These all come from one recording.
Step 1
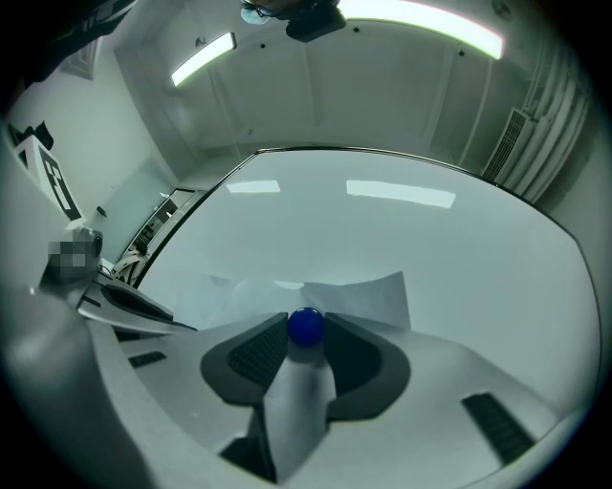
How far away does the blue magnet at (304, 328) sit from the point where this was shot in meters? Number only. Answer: 0.103
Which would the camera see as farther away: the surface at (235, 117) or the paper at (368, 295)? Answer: surface at (235, 117)
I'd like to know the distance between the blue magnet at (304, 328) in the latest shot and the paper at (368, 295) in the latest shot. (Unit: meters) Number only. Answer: 0.064
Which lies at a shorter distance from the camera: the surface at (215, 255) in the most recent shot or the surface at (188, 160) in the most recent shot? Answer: surface at (215, 255) in the most recent shot
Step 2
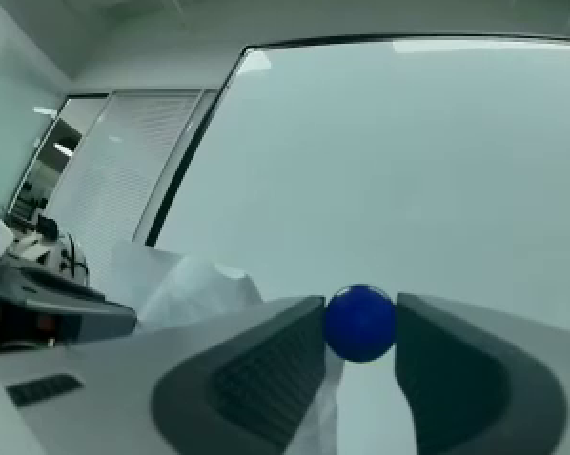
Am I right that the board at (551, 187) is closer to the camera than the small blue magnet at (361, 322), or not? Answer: No
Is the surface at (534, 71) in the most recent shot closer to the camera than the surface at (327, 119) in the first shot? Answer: Yes
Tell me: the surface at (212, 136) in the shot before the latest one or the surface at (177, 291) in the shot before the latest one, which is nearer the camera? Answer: surface at (177, 291) in the shot before the latest one
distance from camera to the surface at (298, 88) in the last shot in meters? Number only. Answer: 0.393
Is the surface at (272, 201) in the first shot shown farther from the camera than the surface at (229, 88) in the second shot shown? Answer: No
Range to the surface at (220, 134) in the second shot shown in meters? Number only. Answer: 0.428
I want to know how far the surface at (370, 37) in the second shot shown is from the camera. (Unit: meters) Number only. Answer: 0.365
